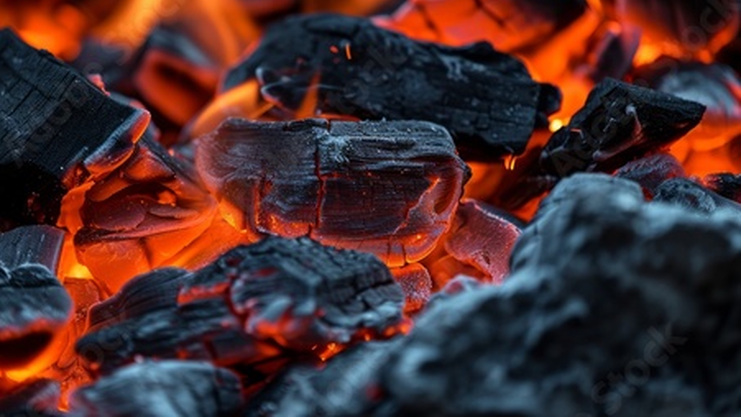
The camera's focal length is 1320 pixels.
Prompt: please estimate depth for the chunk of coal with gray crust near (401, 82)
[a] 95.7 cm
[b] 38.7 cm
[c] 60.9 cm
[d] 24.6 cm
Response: [b] 38.7 cm

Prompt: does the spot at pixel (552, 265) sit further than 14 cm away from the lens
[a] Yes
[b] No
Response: [a] Yes

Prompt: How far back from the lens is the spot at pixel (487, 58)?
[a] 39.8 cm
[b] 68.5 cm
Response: [a] 39.8 cm

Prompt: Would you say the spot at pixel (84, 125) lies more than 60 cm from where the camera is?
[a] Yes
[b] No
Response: [b] No

